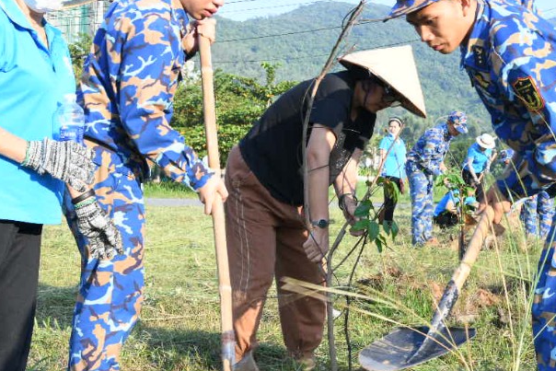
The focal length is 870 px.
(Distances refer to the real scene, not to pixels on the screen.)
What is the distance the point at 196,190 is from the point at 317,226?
746 millimetres

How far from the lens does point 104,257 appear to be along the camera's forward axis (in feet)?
10.2

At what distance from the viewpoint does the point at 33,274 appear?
3.05 metres

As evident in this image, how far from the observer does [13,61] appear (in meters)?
2.83

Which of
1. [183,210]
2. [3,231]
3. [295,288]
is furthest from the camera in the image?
[183,210]

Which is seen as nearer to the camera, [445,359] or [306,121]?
[306,121]

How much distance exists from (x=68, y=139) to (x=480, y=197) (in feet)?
5.97

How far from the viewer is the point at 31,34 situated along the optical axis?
2.92 metres

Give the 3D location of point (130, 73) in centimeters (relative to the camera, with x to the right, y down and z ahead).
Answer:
(-51, -39, 299)

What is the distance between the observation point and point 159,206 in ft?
62.3

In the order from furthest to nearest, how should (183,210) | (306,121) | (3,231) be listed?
1. (183,210)
2. (306,121)
3. (3,231)

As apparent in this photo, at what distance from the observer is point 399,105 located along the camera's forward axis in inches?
152

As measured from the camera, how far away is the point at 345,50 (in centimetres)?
345

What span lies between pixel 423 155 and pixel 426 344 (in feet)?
26.0

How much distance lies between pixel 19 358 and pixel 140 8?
1.27 metres

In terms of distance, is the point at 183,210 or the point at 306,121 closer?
the point at 306,121

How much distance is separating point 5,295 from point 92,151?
21.9 inches

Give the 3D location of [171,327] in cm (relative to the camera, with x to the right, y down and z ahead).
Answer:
(-64, 85, 538)

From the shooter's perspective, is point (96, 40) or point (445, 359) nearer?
point (96, 40)

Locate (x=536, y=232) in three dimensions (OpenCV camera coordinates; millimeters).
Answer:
(3208, 576, 10858)

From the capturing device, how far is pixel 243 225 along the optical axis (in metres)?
4.05

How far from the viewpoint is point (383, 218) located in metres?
3.84

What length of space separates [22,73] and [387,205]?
174 centimetres
